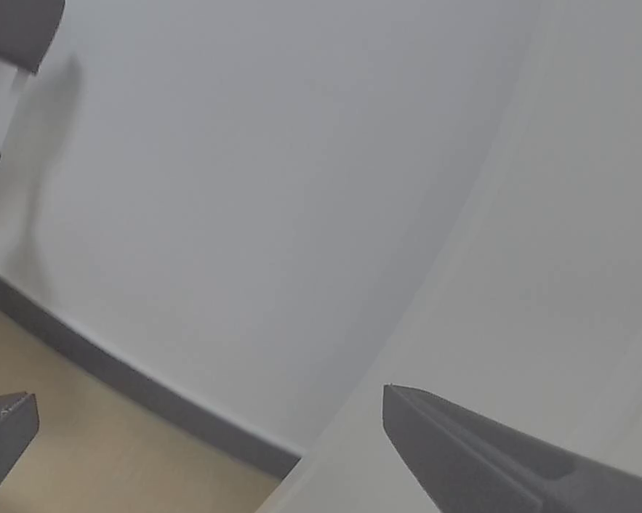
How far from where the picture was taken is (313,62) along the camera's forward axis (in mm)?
632

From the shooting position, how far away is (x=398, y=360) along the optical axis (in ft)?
1.51

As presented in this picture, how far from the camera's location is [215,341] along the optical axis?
73.9 cm

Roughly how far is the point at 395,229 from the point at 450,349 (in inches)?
14.05

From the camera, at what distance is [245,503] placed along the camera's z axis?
71.5 cm

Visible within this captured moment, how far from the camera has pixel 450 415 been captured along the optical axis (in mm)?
86

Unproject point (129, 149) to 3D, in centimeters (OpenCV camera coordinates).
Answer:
(-37.2, -21.0, 64.9)

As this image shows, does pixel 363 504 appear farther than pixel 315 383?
No

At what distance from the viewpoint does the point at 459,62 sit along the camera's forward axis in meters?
0.64

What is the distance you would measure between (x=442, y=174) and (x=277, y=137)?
1.007 feet

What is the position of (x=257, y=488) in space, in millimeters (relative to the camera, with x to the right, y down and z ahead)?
(-112, 519, 772)

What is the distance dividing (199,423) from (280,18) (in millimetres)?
855

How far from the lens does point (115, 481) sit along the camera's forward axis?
572 millimetres

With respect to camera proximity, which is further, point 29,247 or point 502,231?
point 29,247

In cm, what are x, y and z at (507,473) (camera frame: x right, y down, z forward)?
(3.5, 3.9, 6.3)

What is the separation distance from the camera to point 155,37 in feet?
1.98

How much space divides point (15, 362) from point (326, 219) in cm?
73.3

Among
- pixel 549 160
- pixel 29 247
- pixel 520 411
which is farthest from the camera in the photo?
pixel 29 247

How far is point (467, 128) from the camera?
2.187 feet

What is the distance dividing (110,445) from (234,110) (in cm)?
70.6

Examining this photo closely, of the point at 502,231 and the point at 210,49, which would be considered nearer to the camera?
the point at 502,231

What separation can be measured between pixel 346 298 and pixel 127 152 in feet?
1.69

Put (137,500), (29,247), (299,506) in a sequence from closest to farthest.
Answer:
(299,506)
(137,500)
(29,247)
